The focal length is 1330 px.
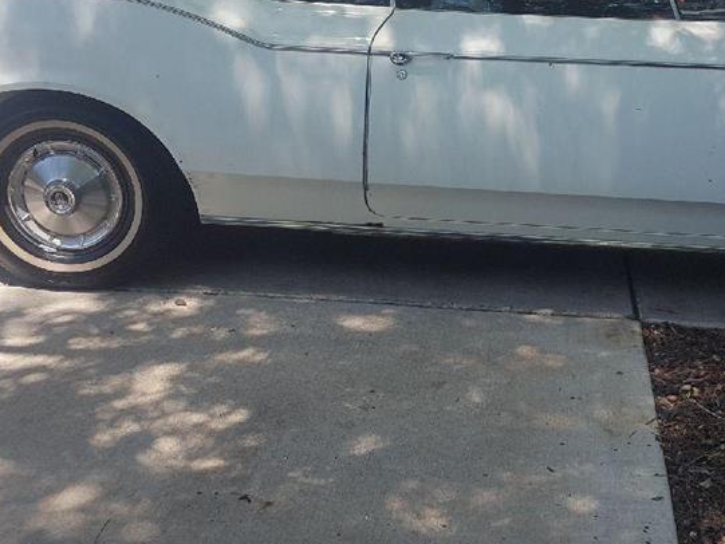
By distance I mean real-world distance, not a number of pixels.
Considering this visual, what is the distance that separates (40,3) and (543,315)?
7.10 feet

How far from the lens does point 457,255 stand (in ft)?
18.4

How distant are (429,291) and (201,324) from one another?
91 centimetres

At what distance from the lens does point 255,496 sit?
12.3 ft

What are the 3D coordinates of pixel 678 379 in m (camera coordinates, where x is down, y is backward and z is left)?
(0.36, -4.40, -1.06)

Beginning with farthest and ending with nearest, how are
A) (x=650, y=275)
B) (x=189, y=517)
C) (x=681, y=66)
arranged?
1. (x=650, y=275)
2. (x=681, y=66)
3. (x=189, y=517)

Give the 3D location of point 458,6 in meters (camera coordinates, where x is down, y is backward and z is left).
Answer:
(-0.96, -4.73, -0.35)

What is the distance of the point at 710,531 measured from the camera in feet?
11.7

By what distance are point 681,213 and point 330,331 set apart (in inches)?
52.2

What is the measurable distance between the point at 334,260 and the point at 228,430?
60.6 inches

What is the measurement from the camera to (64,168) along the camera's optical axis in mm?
5000

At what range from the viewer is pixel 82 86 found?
482 centimetres

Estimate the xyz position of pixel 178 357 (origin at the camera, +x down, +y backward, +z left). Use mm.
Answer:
(286, -4581, 619)

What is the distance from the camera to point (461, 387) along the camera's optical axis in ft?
14.3

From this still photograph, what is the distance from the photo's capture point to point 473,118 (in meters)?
4.64

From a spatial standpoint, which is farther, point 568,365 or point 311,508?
point 568,365

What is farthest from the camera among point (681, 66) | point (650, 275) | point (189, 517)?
point (650, 275)

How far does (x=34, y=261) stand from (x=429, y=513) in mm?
2151

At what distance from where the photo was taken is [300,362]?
179 inches

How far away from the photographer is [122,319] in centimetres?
490

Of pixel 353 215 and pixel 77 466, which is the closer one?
pixel 77 466

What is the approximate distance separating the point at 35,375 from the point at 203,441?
75cm

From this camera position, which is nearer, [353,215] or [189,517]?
[189,517]
